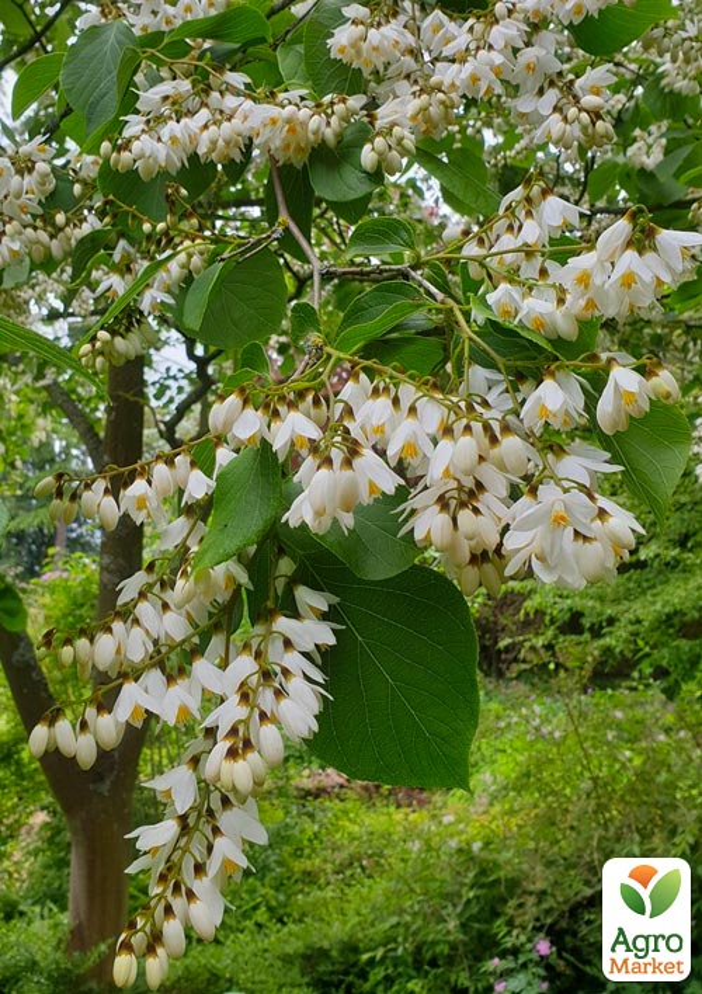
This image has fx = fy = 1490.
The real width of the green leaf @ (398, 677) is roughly 8.9 cm.
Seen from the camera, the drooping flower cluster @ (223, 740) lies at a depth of 58.9 cm.
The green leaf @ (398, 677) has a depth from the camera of 64.4 cm.
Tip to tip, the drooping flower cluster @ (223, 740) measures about 18.0 cm.
